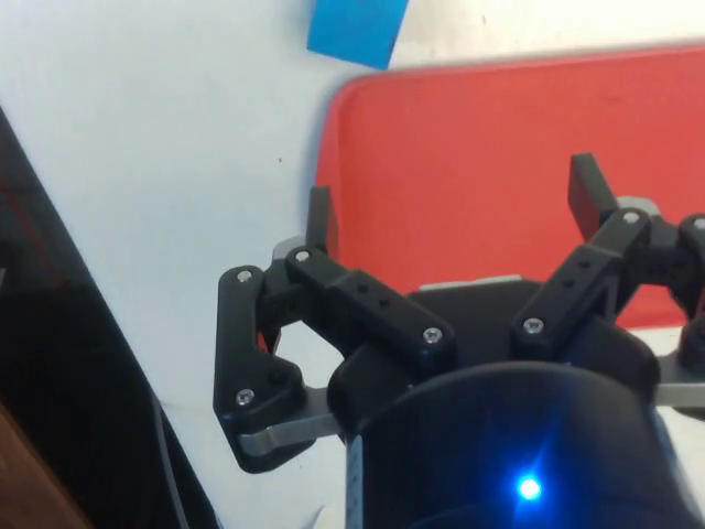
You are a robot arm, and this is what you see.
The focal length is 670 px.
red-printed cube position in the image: Not in frame.
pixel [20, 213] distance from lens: 1460 mm.
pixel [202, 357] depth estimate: 638 mm.
